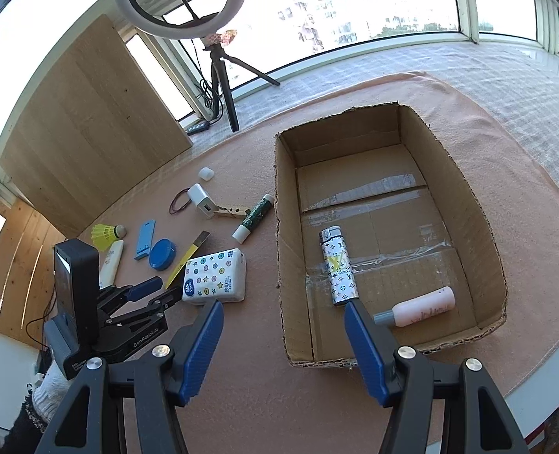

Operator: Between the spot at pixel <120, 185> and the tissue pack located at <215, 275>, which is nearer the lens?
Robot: The tissue pack located at <215, 275>
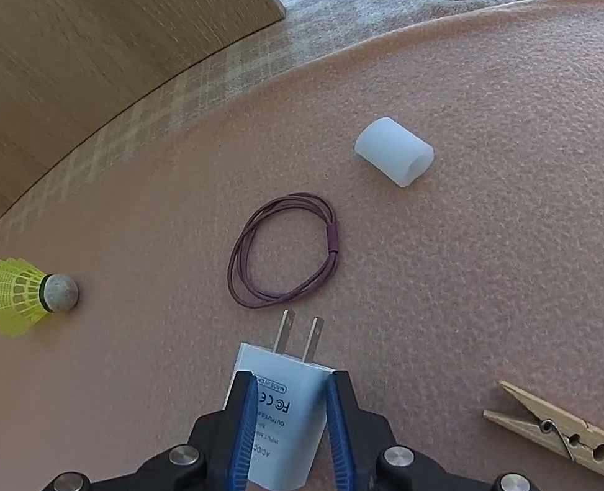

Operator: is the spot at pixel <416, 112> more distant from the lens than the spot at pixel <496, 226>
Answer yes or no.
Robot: Yes
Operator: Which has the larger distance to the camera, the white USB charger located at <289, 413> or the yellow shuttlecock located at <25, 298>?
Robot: The yellow shuttlecock
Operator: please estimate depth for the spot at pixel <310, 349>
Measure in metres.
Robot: 0.142 m
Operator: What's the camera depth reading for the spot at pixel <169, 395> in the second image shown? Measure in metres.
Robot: 0.168 m
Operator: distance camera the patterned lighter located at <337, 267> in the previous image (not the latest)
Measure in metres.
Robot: 0.217 m
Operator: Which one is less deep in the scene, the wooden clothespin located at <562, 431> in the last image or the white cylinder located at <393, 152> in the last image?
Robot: The wooden clothespin
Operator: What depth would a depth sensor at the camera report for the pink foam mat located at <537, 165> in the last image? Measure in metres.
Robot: 0.129 m
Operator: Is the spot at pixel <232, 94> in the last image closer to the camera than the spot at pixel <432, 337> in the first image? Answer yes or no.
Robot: No
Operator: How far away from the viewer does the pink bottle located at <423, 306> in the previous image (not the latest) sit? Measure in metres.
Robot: 0.161 m
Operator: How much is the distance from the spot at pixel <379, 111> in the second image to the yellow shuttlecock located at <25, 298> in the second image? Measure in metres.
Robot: 0.250 m
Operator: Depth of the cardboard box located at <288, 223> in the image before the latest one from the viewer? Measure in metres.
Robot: 0.234 m
